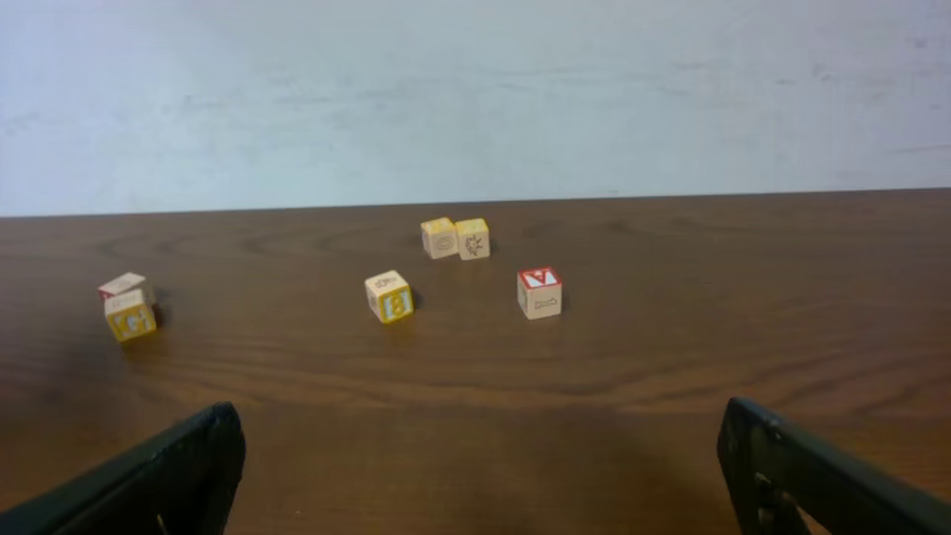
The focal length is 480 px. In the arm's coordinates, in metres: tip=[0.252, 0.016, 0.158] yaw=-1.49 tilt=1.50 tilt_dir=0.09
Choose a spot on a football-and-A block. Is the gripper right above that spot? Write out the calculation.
Football-and-A block: pixel (470, 229)
Going straight down, the gripper lands: below the image
Offset right in the image ≈ -0.016 m
Offset up in the image ≈ 0.371 m
Image right, in the arm's axes = (cos(yaw), sin(yaw)) = (cos(-1.49), sin(-1.49)) = (0.081, -0.997)
Image up, in the arm's axes = (-sin(yaw), cos(yaw)) = (0.997, 0.081)
Move = offset right · image right + offset up · image up = -0.016 · (0.081, -0.997) + 0.371 · (0.997, 0.081) = (0.369, 0.046) m
Target = tip + move = (0.252, 0.016) + (0.369, 0.046) = (0.621, 0.062) m
Length of the move = √(0.369² + 0.046²) = 0.372 m
Lined up (within 0.02 m)? 0.372 ≥ 0.02, so no
